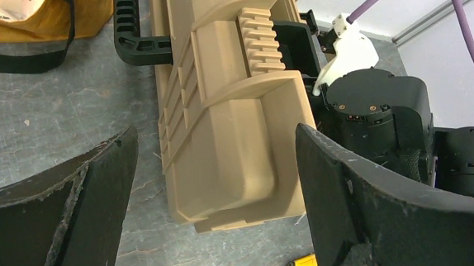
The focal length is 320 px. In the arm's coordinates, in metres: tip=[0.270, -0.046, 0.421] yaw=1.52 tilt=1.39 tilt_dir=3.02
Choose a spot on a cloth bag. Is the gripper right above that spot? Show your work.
Cloth bag: at (87, 11)
Where the gripper would land: (114, 231)
Error right in the picture ≈ -0.100 m
Error up in the picture ≈ 0.302 m
Picture right, in the arm's axes = (cos(yaw), sin(yaw)) = (cos(1.52), sin(1.52)) = (0.051, 0.999)
Picture up, in the arm's axes = (-sin(yaw), cos(yaw)) = (-0.999, 0.051)
Move = error right · picture right + error up · picture up = -0.100 · (0.051, 0.999) + 0.302 · (-0.999, 0.051) = (-0.307, -0.084) m
Target = tip + move = (0.270, -0.046) + (-0.307, -0.084) = (-0.037, -0.130) m
Length of the move = √((-0.307)² + (-0.084)²) = 0.318 m
Lined up (within 0.02 m)? 0.318 ≥ 0.02, so no
